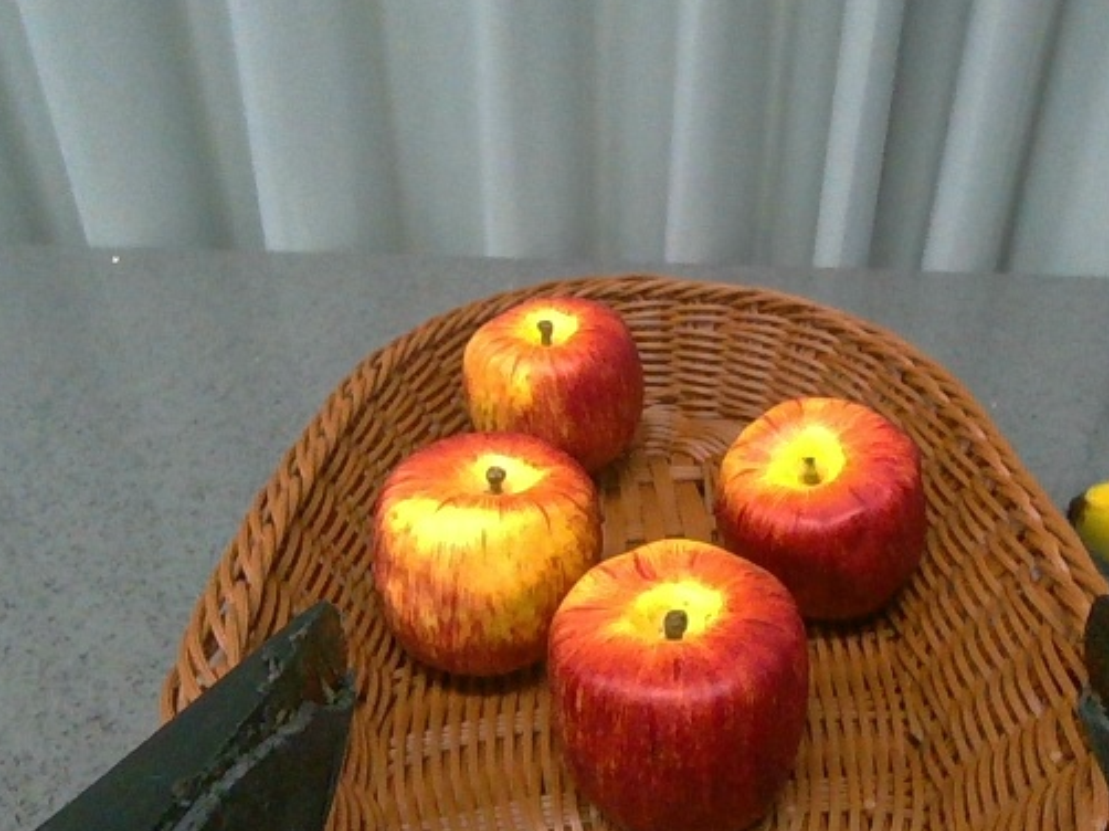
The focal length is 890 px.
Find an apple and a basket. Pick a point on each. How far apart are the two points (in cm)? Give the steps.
Apple: at (677, 646), depth ≈ 20.5 cm
Basket: at (942, 816), depth ≈ 22.9 cm
Difference in the image plane ≈ 8.8 cm
Depth difference = 22.9 - 20.5 = 2.4 cm
Total distance = √(difference in the image plane² + depth difference²) = √(8.8² + 2.4²) = 9.1 cm
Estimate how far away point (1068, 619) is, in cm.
22.7
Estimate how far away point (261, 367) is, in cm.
48.9
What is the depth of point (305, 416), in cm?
44.1
